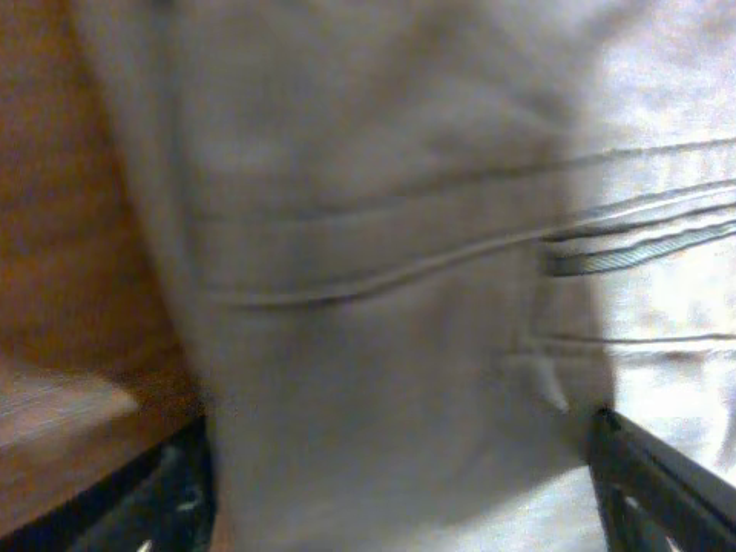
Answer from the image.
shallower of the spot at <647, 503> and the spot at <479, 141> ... The spot at <647, 503>
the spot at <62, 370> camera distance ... 8.6 cm
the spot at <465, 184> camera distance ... 9.1 cm
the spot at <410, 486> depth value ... 9.5 cm
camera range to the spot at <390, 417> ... 9.2 cm
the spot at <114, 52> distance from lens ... 7.5 cm
